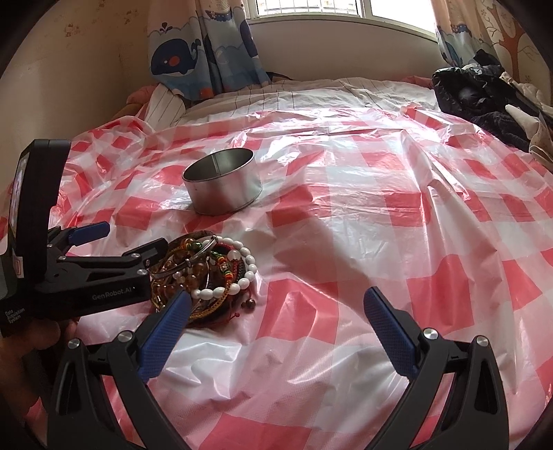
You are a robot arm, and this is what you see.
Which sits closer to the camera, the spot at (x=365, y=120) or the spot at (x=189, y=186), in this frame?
spot at (x=189, y=186)
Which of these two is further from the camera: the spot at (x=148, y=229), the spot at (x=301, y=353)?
spot at (x=148, y=229)
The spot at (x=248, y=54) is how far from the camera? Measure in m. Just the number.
0.699
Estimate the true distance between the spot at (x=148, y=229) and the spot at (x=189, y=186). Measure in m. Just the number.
0.073
